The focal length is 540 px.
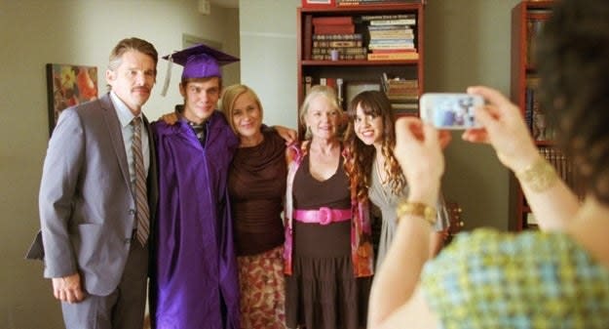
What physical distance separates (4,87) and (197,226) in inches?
54.4

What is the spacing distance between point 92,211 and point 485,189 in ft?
6.73

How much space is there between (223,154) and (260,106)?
0.30m

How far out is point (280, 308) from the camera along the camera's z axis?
2.35 meters

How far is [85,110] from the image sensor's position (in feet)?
6.27

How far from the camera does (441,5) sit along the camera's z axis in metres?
2.89

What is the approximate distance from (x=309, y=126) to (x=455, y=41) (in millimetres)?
1090

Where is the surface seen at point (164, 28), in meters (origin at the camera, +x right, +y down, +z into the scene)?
(-1.09, -1.05, 4.16)

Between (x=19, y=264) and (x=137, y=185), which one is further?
(x=19, y=264)

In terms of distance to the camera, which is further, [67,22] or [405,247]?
[67,22]

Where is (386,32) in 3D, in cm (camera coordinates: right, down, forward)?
(40, -65, 265)

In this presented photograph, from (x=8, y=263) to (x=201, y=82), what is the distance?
4.92ft

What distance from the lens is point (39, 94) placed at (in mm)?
2918

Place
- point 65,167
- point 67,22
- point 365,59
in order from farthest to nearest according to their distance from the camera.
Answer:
point 67,22 > point 365,59 > point 65,167

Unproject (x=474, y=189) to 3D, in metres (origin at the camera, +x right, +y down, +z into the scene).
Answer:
(0.94, 0.14, 2.97)

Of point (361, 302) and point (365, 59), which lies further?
point (365, 59)

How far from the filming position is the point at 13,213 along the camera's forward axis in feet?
9.17

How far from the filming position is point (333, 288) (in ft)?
7.21

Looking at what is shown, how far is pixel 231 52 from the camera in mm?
5219

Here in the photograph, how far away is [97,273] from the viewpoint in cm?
191

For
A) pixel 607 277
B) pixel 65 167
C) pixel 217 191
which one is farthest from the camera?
pixel 217 191

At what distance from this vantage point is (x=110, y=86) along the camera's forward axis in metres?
2.09

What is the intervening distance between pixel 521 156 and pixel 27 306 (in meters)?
2.83
